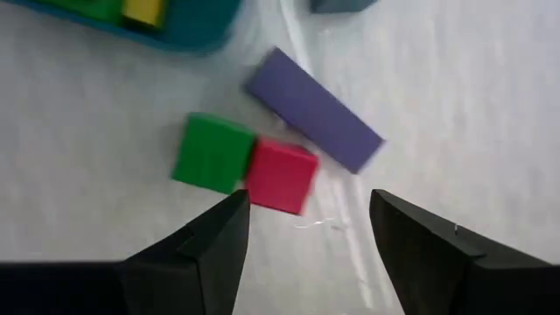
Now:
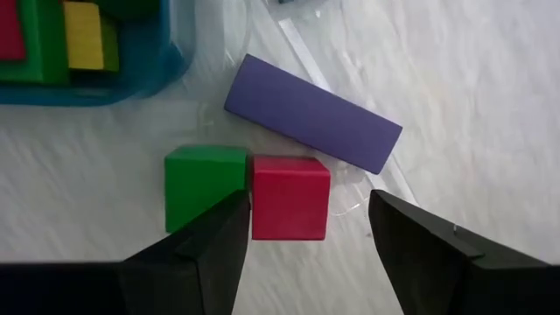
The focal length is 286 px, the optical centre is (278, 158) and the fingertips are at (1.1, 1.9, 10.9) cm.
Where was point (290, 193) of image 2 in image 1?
[283, 169]
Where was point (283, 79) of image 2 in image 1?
[300, 76]
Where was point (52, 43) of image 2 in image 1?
out of view
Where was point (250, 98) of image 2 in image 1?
[269, 85]
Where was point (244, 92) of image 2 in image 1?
[268, 78]
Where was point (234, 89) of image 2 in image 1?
[260, 74]
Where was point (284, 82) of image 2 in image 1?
[300, 79]
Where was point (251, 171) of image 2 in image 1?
[256, 145]
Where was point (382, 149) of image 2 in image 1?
[363, 154]
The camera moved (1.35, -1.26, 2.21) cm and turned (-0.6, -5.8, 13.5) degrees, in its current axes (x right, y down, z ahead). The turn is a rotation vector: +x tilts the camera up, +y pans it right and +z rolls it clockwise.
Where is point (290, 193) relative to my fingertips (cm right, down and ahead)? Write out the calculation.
In image 1: (283, 169)
Lens distortion: small
With the camera's turn undone = (283, 169) rotated by (0.6, 5.8, -13.5) degrees = (314, 161)
Shift in y = 161 − 193 = -32 px
Pixels from centre = 161 − 158 = 3 px
Depth = (focal length × move down − pixels from centre × move ahead) ÷ shift = (286 × (-1.26) − 3 × 2.21) ÷ (-32) = (-360.36 − 6.63) ÷ (-32) = -366.99 ÷ (-32) = 11.5 cm
Right of the camera = (x − centre x) × depth ÷ focal length = (290 − 278) × 11.5 ÷ 286 = 0.5 cm
Down from the camera = (y − centre y) × depth ÷ focal length = (193 − 158) × 11.5 ÷ 286 = 1.4 cm
Offset = (right, down, depth) − fingertips = (0.5, 1.4, 11.5) − (1.1, 1.9, 10.9) = (-0.6, -0.5, 0.6) cm
Between the fingers? maybe
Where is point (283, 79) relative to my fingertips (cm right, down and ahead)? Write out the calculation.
In image 1: (300, 76)
Lens distortion: small
With the camera's turn undone = (300, 76) rotated by (0.6, 5.8, -13.5) degrees = (309, 66)
Shift in x = 309 − 283 = 26 px
Pixels from centre = 309 − 278 = 31 px
Depth = (focal length × move right − pixels from centre × move ahead) ÷ shift = (286 × 1.35 − 31 × 2.21) ÷ 26 = (386.1 − 68.51) ÷ 26 = 317.59 ÷ 26 = 12.2 cm
Right of the camera = (x − centre x) × depth ÷ focal length = (283 − 278) × 12.2 ÷ 286 = 0.2 cm
Down from the camera = (y − centre y) × depth ÷ focal length = (79 − 158) × 12.2 ÷ 286 = -3.4 cm
Offset = (right, down, depth) − fingertips = (0.2, -3.4, 12.2) − (1.1, 1.9, 10.9) = (-0.9, -5.3, 1.3) cm
Between the fingers? no
